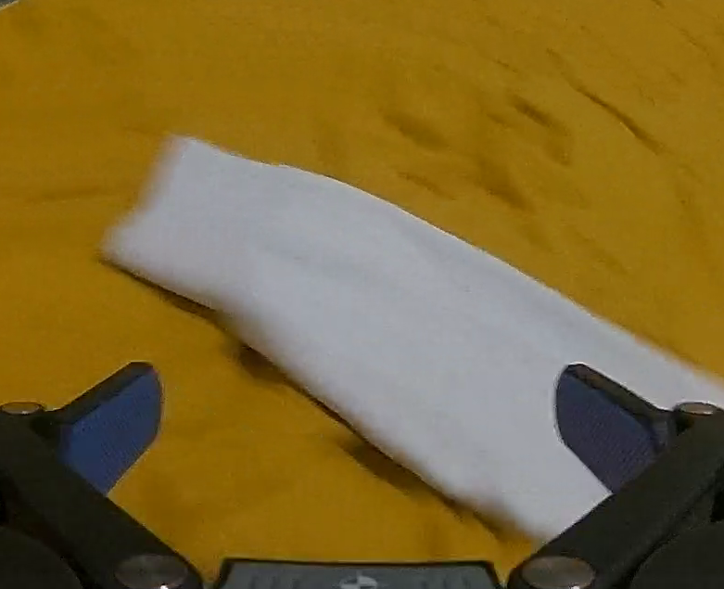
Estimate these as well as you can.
Input: which one closer to camera, point (334,32) or point (279,538)?
(A) point (334,32) (B) point (279,538)
Output: (B) point (279,538)
Input: Which has the lower depth value, point (613,185) or point (231,329)?
(A) point (613,185) (B) point (231,329)
Output: (B) point (231,329)
Input: Need depth of point (153,248) from the camera.
(A) 292 millimetres (B) 533 millimetres (C) 971 millimetres
Output: (A) 292 millimetres
Input: distance camera point (254,388)
(A) 287 millimetres (B) 159 millimetres
Output: (A) 287 millimetres
Input: depth of point (148,345)
(A) 138 millimetres (B) 553 millimetres (C) 276 millimetres (D) 1109 millimetres
Output: (C) 276 millimetres
